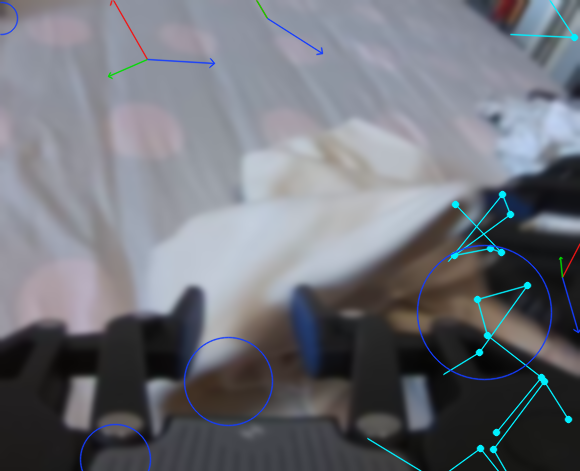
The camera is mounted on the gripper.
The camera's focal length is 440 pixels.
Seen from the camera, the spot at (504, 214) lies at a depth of 18.0 centimeters.
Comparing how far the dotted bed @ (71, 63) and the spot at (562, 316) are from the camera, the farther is the dotted bed @ (71, 63).
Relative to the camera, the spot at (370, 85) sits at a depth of 55.3 centimeters.
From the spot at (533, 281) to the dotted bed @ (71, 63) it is 43.1 centimeters.
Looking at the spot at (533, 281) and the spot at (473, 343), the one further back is the spot at (533, 281).
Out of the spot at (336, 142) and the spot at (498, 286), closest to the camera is the spot at (498, 286).
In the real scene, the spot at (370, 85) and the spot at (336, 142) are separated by 19.5 centimeters, point to point.
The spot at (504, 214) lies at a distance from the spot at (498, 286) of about 4.5 centimeters.
